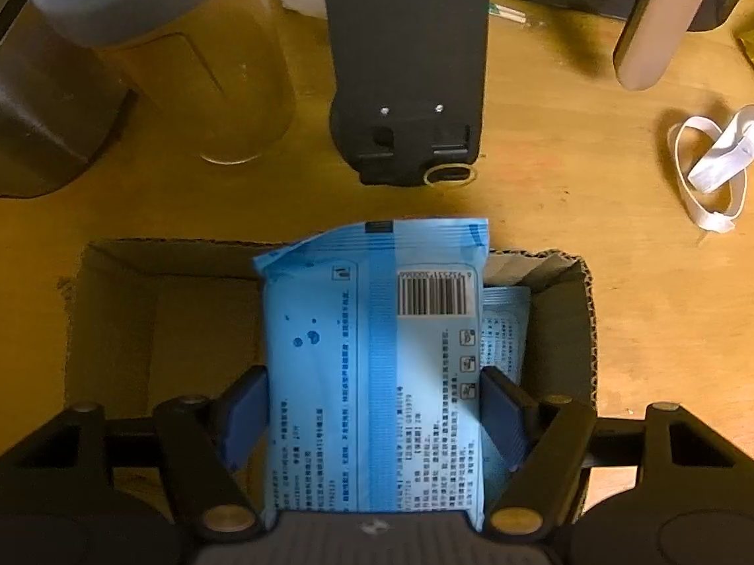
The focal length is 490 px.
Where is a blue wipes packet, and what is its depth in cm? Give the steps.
Position in the image: (372, 312)
Edges: (268, 369), (479, 373)
Size in pixels = √((479 - 268)² + (373 - 369)²) = 211 px
Real size ≈ 5.9 cm
Distance = focal length · real size / size in pixels = 490 · 5.9 / 211 = 13.7 cm
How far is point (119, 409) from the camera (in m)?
0.233
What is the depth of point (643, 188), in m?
0.275
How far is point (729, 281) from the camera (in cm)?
25.9
